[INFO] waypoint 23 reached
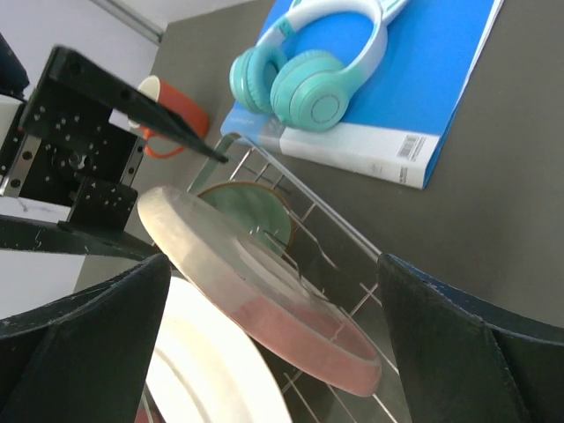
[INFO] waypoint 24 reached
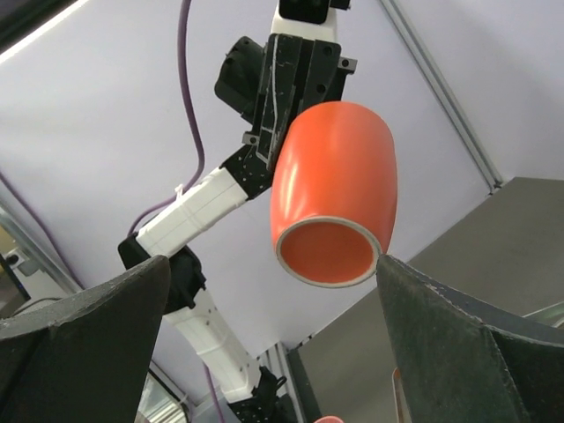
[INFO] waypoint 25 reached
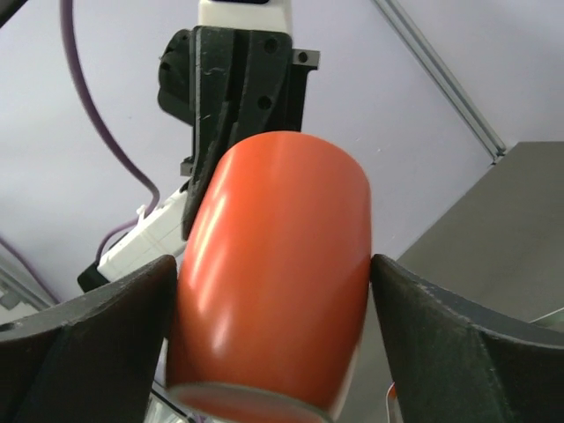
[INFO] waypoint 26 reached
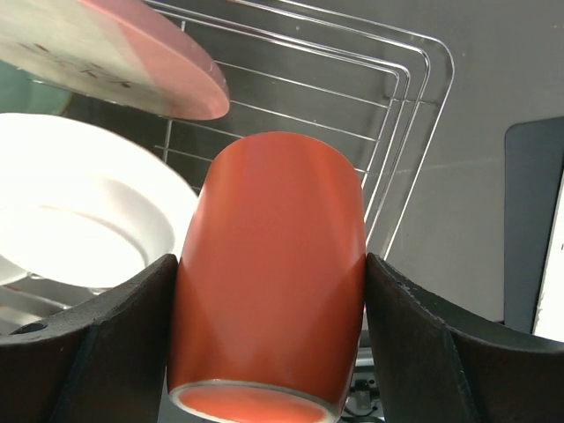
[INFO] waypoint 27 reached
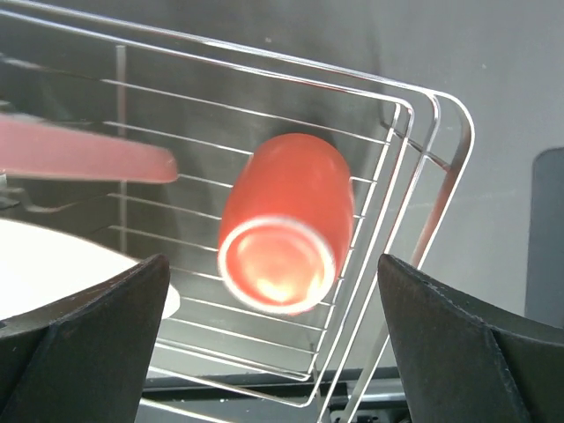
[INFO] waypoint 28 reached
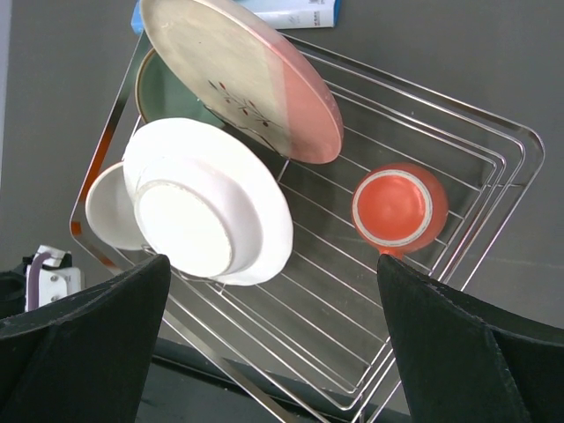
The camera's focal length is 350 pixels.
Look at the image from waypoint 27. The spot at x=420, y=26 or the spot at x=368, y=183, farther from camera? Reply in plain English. Between the spot at x=420, y=26 and the spot at x=368, y=183, the more distant from the lens is the spot at x=368, y=183.
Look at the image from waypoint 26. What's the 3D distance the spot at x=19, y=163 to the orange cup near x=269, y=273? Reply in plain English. In the real scene, the spot at x=19, y=163 and the orange cup near x=269, y=273 are separated by 223 millimeters, point to point.
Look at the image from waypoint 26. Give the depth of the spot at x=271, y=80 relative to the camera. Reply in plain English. The image puts the spot at x=271, y=80 at a depth of 327 millimeters.
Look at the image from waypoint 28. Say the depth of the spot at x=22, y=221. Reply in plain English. In camera coordinates, the spot at x=22, y=221 has a depth of 645 millimeters.
